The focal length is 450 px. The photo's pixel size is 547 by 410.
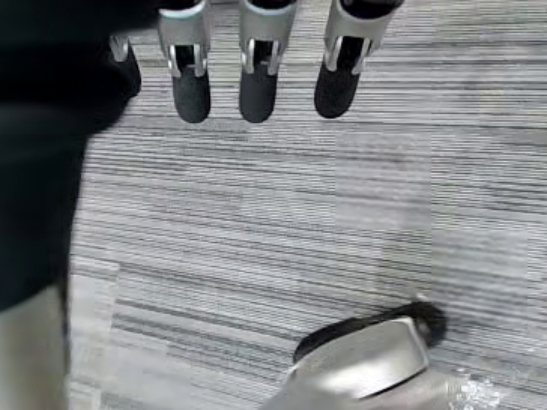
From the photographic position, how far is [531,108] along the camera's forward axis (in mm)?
609

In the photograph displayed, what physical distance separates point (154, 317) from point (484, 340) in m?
0.44

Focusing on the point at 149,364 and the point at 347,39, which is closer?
the point at 347,39

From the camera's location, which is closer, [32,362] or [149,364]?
[32,362]

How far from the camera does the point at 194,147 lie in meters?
0.69

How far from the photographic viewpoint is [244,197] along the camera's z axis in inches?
26.10

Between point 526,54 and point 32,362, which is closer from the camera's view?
point 32,362

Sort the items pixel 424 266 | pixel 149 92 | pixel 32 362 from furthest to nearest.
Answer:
pixel 149 92 > pixel 424 266 > pixel 32 362

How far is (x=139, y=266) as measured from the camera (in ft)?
2.24

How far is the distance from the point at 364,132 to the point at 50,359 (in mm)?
616

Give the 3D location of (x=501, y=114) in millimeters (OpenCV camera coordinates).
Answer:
(286, -114, 615)

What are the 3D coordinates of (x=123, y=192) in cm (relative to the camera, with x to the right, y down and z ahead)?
(-23.9, -1.9, 70.6)

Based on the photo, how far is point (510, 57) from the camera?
62.3 cm

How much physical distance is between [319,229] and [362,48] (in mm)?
499

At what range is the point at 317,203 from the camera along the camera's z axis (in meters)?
0.64

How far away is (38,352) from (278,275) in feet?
1.91

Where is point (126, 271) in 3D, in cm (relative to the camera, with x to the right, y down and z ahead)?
(-22.9, 10.3, 68.6)

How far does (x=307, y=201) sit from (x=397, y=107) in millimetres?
176

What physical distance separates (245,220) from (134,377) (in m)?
0.29

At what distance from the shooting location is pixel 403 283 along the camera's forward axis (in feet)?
1.96

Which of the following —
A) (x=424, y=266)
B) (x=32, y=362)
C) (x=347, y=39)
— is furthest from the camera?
(x=424, y=266)

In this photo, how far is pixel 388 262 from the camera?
0.61m

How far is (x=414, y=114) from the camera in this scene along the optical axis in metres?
0.64
